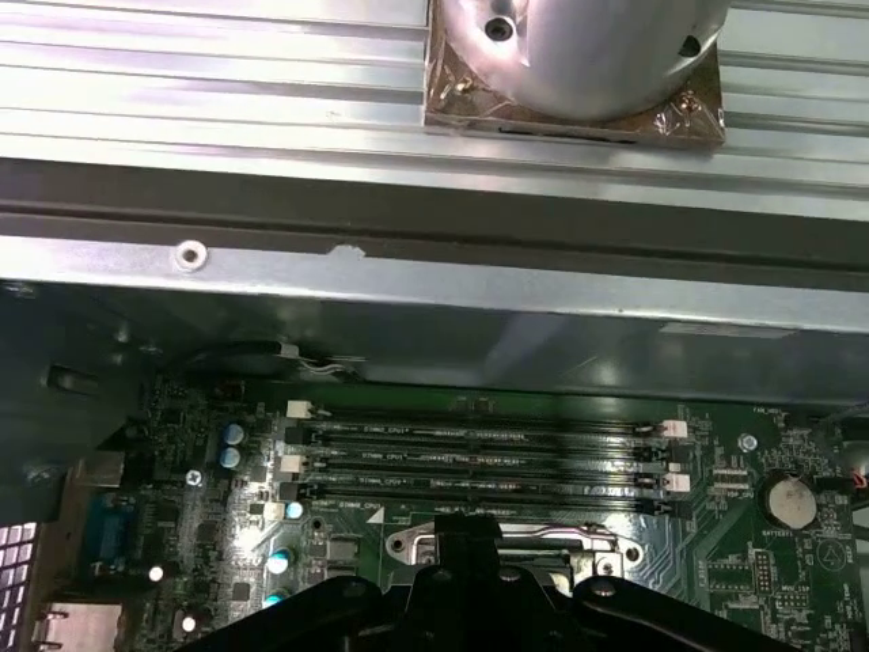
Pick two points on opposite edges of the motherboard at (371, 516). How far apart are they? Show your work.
Real span ≈ 30.9 cm
Edges: (90, 516), (850, 516)
Span in pixels = 850 − 90 = 760 px
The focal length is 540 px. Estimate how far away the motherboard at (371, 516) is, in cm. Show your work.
Depth = focal length × real span ÷ span in pixels = 540 × 30.9 ÷ 760 = 22.0 cm
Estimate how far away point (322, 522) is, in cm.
21.4
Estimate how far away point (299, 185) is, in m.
0.082
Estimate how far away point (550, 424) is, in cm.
22.7
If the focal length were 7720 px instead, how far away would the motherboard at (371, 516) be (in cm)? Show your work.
Depth = focal length × real span ÷ span in pixels = 7720 × 30.9 ÷ 760 = 313.9 cm
